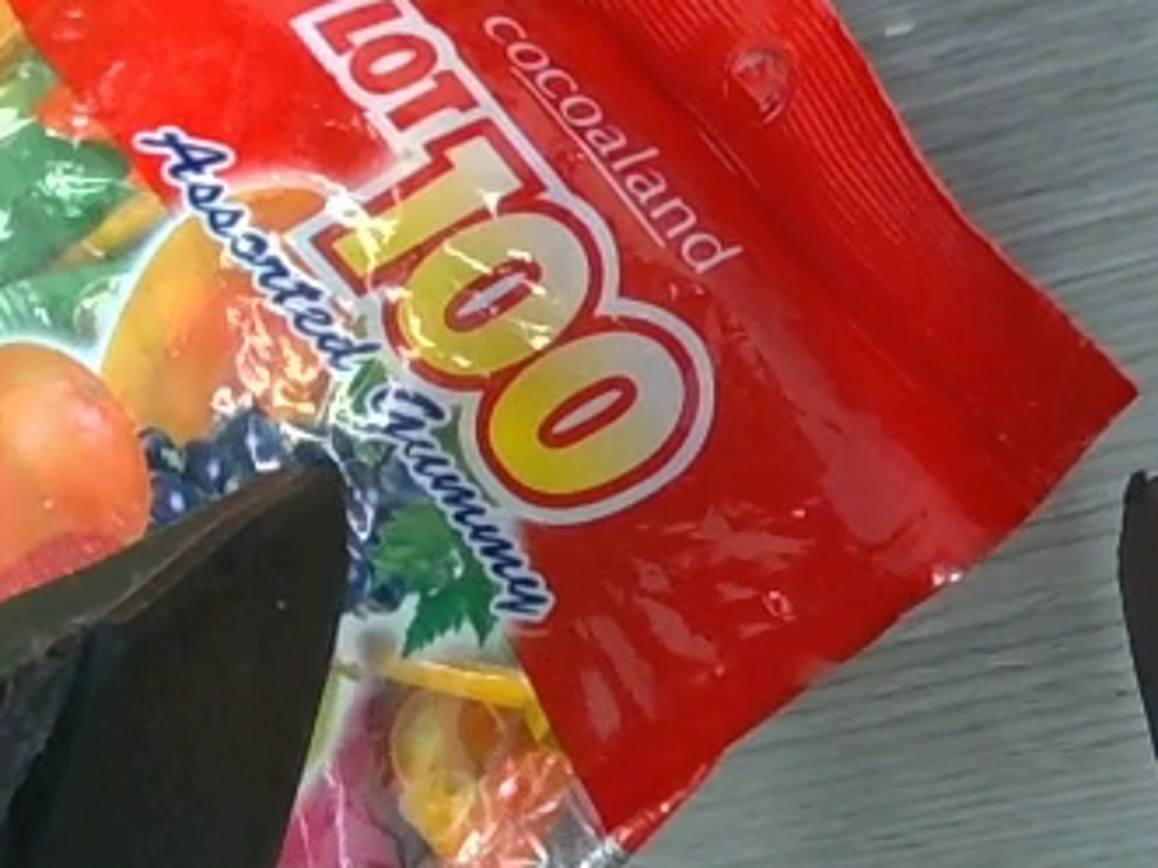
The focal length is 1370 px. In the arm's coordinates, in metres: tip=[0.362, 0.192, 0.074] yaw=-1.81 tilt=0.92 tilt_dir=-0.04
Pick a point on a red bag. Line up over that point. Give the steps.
Red bag: pixel (547, 225)
Going straight down, the gripper lands at: (742, 507)
Gap right in the image ≈ -0.023 m
Gap up in the image ≈ 0.032 m
Image right, in the arm's axes = (cos(yaw), sin(yaw)) = (cos(-1.81), sin(-1.81)) = (-0.237, -0.972)
Image up, in the arm's axes = (-sin(yaw), cos(yaw)) = (0.972, -0.237)
Move = gap right × image right + gap up × image up = -0.023 × (-0.237, -0.972) + 0.032 × (0.972, -0.237) = (0.037, 0.015) m
New position = tip + move = (0.362, 0.192) + (0.037, 0.015) = (0.399, 0.207) m
Distance to move = √(0.037² + 0.015²) = 0.040 m
Lined up to begin with (within 0.02 m)? 0.040 ≥ 0.02, so no
